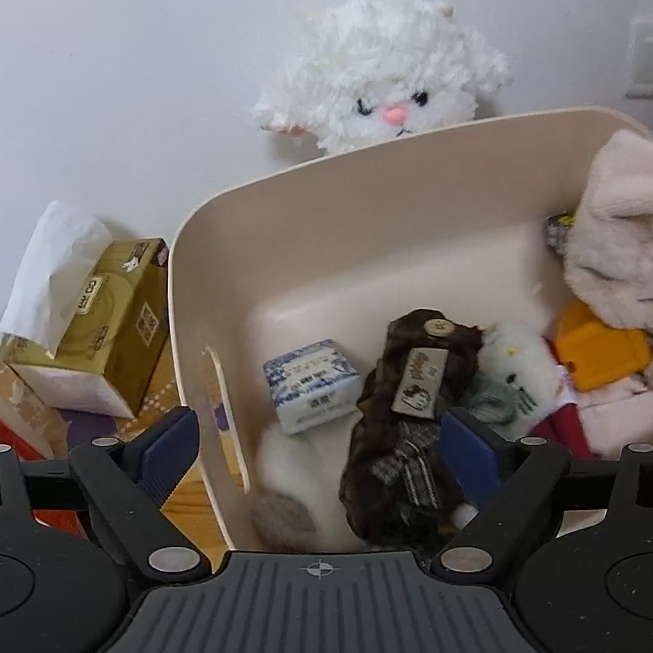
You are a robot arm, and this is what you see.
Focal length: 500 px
In this photo, which way must the white fluffy sheep toy travel vertically to reach the small blue-white box near 313,384: up or down?

down

Which side of the image would the beige plastic bin near 389,162 move toward on its way to the gold tissue box near 104,328, the left or the right?

left

Image-space vertical direction needed to move the beige plastic bin near 389,162 onto the gold tissue box near 104,328: up or down?

down

Give the horizontal direction the small white plush has to move in to be centred in the image.

left

